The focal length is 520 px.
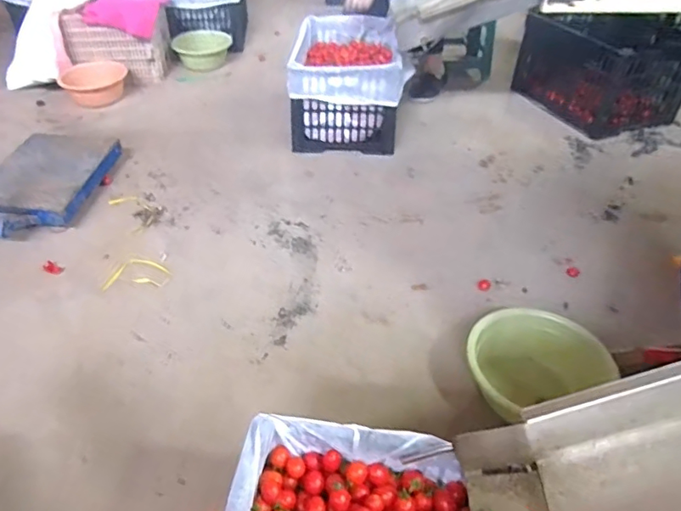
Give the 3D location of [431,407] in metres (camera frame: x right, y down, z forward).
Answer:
(0.174, 0.296, 1.022)

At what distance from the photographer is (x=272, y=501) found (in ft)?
2.105

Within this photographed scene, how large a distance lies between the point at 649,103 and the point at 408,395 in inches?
54.16

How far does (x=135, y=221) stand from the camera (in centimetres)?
142.4

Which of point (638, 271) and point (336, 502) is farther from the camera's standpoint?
point (638, 271)

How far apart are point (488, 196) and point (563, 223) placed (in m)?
0.212

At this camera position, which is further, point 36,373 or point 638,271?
point 638,271

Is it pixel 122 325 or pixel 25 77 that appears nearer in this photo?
pixel 122 325

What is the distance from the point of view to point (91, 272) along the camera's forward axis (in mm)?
1274

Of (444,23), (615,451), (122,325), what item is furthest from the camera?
(444,23)

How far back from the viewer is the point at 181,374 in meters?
1.047

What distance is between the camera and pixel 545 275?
4.216 ft

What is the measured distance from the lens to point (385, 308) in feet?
3.975

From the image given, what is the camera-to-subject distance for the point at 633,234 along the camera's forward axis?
1419 millimetres

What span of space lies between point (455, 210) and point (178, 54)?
1427 mm

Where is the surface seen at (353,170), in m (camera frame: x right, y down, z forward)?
(0.038, -0.268, 1.655)

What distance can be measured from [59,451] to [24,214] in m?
0.709

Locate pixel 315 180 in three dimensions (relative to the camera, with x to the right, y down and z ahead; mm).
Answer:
(-80, -231, 1607)

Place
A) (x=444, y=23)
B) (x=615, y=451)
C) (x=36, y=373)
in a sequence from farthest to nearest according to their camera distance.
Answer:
(x=444, y=23) → (x=36, y=373) → (x=615, y=451)

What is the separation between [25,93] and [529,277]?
1933 millimetres

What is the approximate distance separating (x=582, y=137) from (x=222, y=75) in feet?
4.568

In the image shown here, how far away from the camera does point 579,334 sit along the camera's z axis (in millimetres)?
1006

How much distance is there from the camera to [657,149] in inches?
67.55
